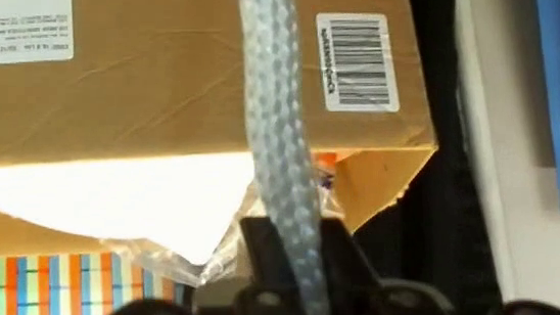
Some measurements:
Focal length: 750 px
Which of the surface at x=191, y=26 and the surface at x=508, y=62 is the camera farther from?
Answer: The surface at x=508, y=62
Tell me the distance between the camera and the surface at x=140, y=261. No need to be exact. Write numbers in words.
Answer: Seventy-four centimetres
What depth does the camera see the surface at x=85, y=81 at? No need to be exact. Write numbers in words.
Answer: Fifty-one centimetres
